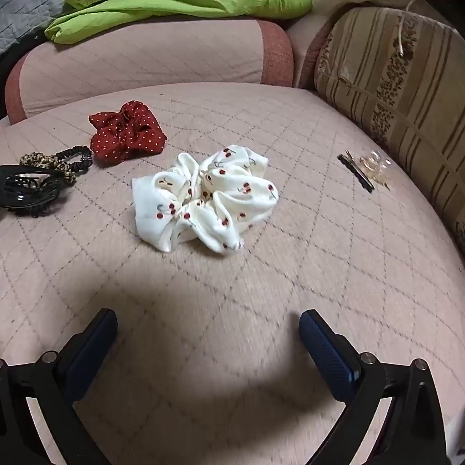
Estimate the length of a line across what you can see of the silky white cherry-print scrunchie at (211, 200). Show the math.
Physical size ≈ 8.2 cm
Edge pixels: (135, 213), (277, 192)
Apparent size = √((277 − 135)² + (213 − 192)²) = 144 px
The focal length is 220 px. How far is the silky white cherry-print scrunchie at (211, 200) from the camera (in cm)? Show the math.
Distance from the camera = focal length × physical size ÷ apparent size = 220 × 8.2 ÷ 144 = 12.5 cm
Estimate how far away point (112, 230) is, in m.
0.14
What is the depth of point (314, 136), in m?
0.22
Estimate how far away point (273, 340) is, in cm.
10.1
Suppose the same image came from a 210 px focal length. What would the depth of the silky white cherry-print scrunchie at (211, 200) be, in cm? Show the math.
Distance from the camera = focal length × physical size ÷ apparent size = 210 × 8.2 ÷ 144 = 12.0 cm
